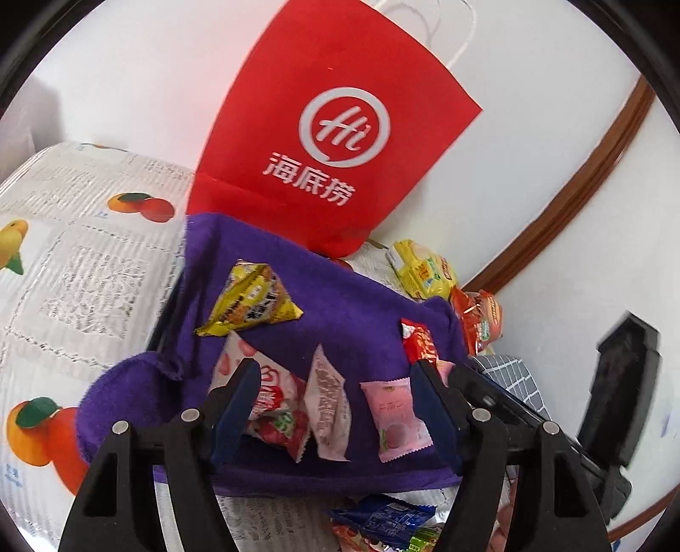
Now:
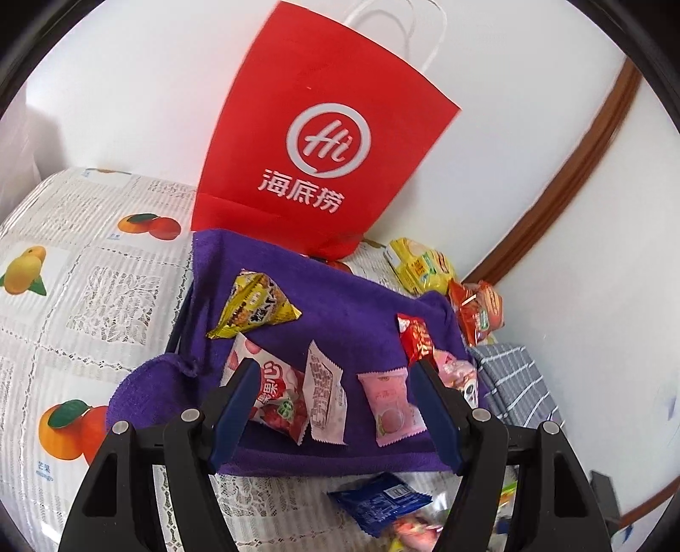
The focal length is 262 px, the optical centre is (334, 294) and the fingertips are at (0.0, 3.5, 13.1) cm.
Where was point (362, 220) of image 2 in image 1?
[371, 216]
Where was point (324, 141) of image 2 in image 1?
[340, 127]
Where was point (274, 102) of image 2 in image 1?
[290, 81]
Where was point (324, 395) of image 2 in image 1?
[332, 407]
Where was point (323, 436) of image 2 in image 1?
[327, 453]
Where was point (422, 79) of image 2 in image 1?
[446, 73]
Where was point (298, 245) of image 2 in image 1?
[300, 238]
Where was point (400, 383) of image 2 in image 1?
[405, 394]
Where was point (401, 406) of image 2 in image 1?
[407, 419]
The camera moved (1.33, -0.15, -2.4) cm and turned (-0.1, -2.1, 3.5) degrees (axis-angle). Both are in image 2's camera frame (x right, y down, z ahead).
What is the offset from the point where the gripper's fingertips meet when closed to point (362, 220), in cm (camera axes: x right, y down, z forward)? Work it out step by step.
In image 1: (371, 216)
Lens distortion: small
With the camera's turn undone = (371, 216) rotated by (0.1, 2.1, -3.5) degrees = (376, 213)
Shift in x = 376 - 362 = 14 px
Pixels from centre = 376 - 334 = 42 px
Depth = (focal length * move right - pixels from centre * move ahead) / shift = (262 * 1.33 - 42 * (-2.4)) / 14 = (348.46 - (-100.8)) / 14 = 449.26 / 14 = 32.1 cm
Right of the camera ≈ 3.5 cm
Down from the camera ≈ -9.4 cm
Offset = (right, down, depth) - fingertips = (3.5, -9.4, 32.1) - (0.0, 3.5, 13.1) = (3.5, -12.9, 19.0) cm
Is that point where the fingertips would close? no
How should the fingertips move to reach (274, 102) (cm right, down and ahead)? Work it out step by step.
In image 1: (290, 81)
Lens distortion: too large to triangulate
Estimated depth ≈ 18.5 cm
Right of the camera ≈ -5.5 cm
Down from the camera ≈ -17.3 cm
Offset = (right, down, depth) - fingertips = (-5.5, -17.3, 18.5) - (0.0, 3.5, 13.1) = (-5.5, -20.8, 5.4) cm
Is that point where the fingertips would close? no
